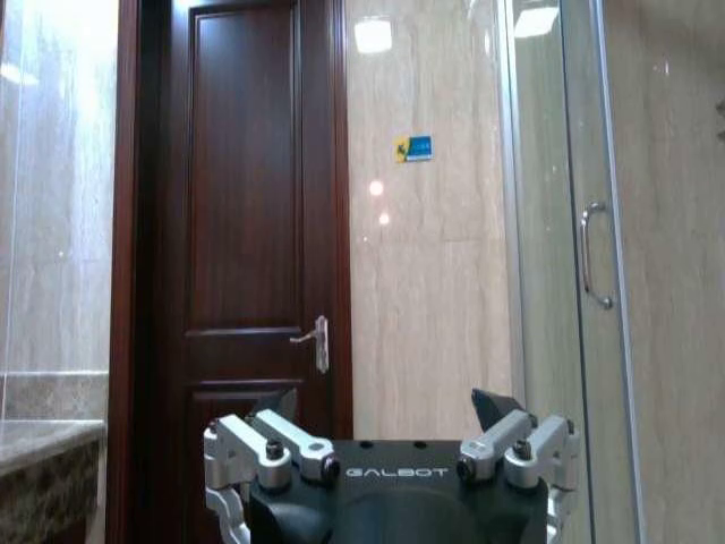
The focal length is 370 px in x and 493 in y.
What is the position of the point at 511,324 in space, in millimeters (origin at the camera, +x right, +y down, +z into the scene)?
(447, 106, 1130)

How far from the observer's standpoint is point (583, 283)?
737 mm

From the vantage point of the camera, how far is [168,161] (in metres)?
1.394

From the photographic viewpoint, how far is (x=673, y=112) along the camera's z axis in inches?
44.23

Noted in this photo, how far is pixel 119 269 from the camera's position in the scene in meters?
1.251

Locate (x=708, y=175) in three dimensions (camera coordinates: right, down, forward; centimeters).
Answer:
(102.9, -23.2, 110.1)

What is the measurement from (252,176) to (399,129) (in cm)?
55.7

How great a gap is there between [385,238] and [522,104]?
525 mm

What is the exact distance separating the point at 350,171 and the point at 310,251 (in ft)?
0.845

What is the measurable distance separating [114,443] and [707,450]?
1.811 metres

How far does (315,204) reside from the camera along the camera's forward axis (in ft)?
4.380

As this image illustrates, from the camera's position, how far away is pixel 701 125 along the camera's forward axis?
111.1cm

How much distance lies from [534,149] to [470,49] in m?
0.345

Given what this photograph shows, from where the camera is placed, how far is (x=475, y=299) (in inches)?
45.76

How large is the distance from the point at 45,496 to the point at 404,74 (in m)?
1.421

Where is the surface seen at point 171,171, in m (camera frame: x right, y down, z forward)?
(-0.736, -0.303, 1.389)

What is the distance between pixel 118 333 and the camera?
4.054 feet

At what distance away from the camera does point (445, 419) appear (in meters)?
1.143
